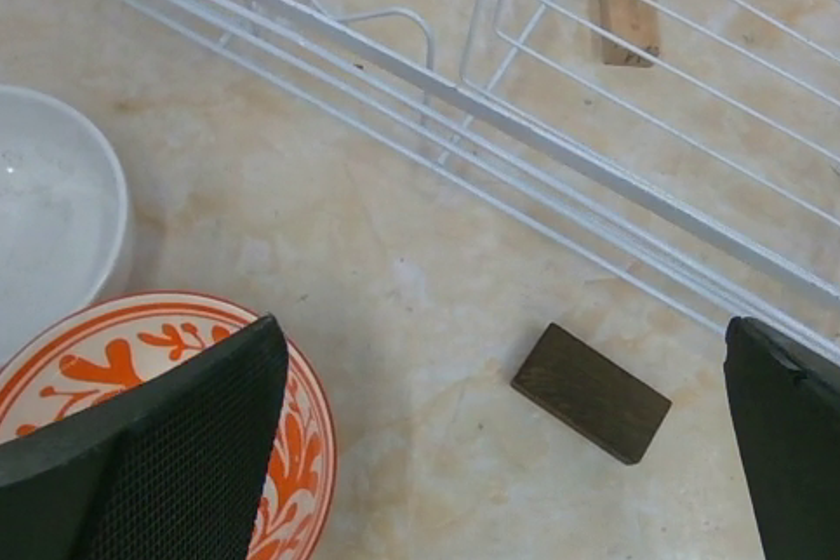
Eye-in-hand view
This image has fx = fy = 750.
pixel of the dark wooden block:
(592, 393)
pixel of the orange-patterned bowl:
(87, 360)
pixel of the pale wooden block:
(621, 0)
